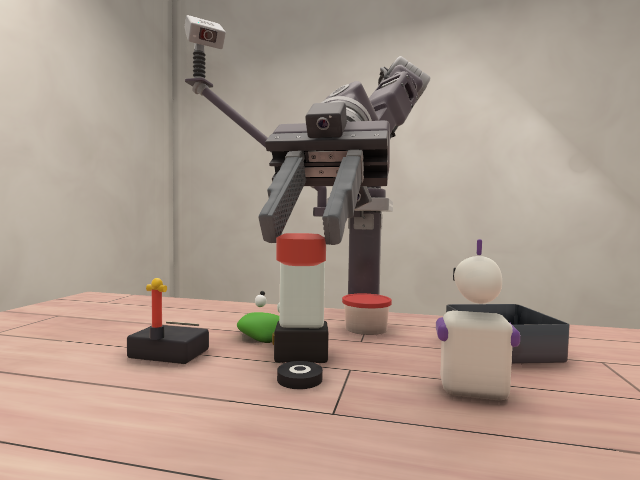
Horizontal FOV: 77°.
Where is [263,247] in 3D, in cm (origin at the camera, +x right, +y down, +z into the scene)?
(-39.1, 5.2, 275.9)

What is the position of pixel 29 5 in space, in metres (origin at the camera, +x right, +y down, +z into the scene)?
(-1.290, -1.041, 1.773)

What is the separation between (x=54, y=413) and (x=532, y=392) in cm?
55.8

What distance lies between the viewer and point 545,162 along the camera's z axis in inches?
92.28

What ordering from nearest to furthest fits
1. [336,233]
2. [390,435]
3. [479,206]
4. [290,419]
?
[336,233] → [390,435] → [290,419] → [479,206]

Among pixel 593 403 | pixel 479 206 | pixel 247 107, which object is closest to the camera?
pixel 593 403

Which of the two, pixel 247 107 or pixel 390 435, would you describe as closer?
pixel 390 435

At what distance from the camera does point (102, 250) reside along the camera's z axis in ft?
7.34

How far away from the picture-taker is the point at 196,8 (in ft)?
9.08

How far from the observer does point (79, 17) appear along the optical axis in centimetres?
203.8

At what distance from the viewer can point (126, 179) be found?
2.41 metres

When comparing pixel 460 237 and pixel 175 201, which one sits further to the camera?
pixel 175 201

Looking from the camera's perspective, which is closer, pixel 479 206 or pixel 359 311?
pixel 359 311

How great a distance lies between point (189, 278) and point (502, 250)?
212.0 cm

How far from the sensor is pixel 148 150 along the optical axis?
260.4 centimetres

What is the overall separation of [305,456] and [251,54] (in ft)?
9.15

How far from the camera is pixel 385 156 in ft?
1.20

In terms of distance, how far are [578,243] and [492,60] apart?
1191 millimetres

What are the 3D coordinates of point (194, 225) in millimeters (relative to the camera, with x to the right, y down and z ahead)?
(-901, -104, 2865)

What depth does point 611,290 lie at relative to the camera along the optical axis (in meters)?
2.31

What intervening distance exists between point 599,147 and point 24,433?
2.76 m

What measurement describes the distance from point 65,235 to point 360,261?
163.5 cm

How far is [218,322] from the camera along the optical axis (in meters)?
0.80
